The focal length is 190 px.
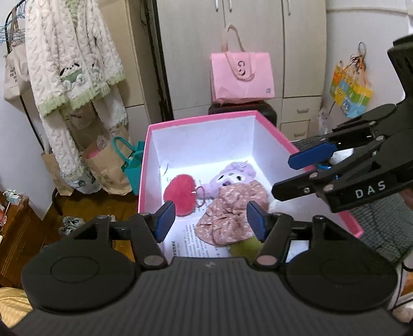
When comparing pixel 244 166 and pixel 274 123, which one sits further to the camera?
pixel 274 123

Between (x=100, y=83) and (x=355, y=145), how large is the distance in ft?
3.31

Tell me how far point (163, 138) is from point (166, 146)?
0.061 ft

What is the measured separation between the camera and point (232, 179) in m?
0.30

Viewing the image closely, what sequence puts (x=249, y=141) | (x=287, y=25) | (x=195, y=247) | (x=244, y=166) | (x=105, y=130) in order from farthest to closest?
1. (x=105, y=130)
2. (x=287, y=25)
3. (x=249, y=141)
4. (x=244, y=166)
5. (x=195, y=247)

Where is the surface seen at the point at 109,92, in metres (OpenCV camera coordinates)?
(-0.533, -0.366, 0.887)

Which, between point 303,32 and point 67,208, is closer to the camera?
point 303,32

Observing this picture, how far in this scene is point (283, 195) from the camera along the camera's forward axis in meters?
0.15

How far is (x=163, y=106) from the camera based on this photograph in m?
1.29

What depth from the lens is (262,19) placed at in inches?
32.22

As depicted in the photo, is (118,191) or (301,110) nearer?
(118,191)

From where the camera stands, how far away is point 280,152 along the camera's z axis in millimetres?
284

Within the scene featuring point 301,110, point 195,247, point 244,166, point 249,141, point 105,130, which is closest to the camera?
point 195,247

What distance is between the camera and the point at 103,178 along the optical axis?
96.8 cm

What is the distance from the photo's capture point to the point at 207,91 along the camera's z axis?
1.03 meters

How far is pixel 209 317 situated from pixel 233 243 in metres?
0.19

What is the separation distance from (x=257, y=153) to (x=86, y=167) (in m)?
0.99

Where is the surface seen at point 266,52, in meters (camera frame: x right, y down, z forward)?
(0.302, -0.569, 0.874)

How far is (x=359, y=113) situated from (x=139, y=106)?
4.264 ft

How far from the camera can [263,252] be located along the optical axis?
0.213 feet

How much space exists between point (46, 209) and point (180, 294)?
153.4cm

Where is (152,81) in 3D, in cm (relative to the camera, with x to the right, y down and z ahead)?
(-37.3, -52.0, 117.2)

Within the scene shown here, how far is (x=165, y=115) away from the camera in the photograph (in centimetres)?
117.8
